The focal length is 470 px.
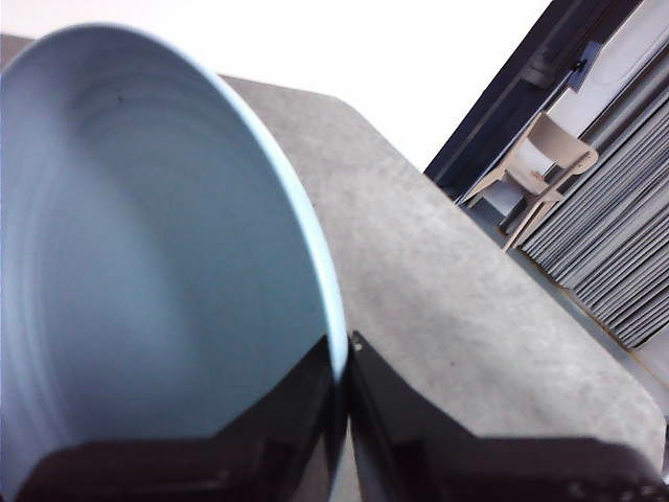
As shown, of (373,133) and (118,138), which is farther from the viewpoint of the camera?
(373,133)

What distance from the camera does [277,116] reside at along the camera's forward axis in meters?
0.74

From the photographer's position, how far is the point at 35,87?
6.56 inches

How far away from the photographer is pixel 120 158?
17.4 cm

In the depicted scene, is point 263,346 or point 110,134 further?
point 110,134

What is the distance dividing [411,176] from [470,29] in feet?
1.49

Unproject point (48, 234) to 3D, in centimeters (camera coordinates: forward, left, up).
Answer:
(19.1, 11.8, 0.7)

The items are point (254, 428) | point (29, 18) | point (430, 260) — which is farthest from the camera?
point (430, 260)

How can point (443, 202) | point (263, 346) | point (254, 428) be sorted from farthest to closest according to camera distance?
point (443, 202), point (263, 346), point (254, 428)

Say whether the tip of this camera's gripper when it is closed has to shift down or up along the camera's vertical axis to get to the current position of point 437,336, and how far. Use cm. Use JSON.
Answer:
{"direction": "down", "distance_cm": 6.9}

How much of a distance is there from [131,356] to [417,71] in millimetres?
1025

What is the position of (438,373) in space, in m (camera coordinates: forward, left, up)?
(0.485, -0.098, -0.125)

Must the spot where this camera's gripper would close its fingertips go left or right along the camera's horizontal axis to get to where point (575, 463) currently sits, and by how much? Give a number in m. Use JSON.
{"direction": "right", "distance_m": 0.026}

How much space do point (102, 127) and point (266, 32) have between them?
626mm

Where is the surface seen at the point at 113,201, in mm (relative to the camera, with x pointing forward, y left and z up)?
(181, 87, 19)

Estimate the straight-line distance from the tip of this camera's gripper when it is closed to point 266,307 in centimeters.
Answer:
3.0

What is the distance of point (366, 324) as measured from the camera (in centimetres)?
47.9

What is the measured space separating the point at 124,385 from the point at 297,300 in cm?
9.1

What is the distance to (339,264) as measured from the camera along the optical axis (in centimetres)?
53.4

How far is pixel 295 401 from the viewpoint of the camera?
0.09 m

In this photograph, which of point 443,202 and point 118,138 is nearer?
point 118,138

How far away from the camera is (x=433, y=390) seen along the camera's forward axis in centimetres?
46.1

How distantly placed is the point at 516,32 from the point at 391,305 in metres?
1.02

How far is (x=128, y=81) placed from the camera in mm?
156

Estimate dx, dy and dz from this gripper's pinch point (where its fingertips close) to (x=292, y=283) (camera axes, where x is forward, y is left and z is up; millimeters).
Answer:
(8, 15, 17)

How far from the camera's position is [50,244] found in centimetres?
19.2

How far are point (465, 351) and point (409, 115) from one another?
30.68 inches
